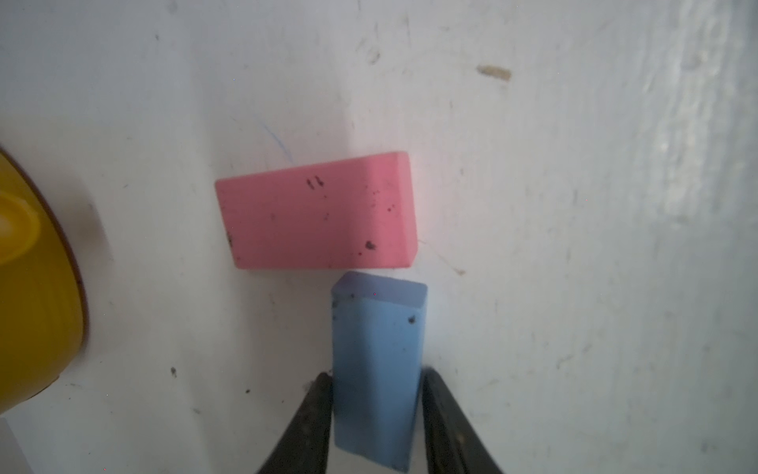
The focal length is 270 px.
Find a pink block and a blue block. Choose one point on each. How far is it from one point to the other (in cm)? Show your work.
Pink block: at (330, 214), depth ~ 7.3 cm
Blue block: at (377, 305), depth ~ 7.7 cm
Offset across the image ~ 2.7 cm
Depth offset = 7.7 - 7.3 = 0.4 cm
Distance = sqrt(offset across the image**2 + depth offset**2) = sqrt(2.7**2 + 0.4**2) = 2.7 cm
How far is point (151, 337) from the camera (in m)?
0.139
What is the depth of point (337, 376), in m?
0.087
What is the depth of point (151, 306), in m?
0.132
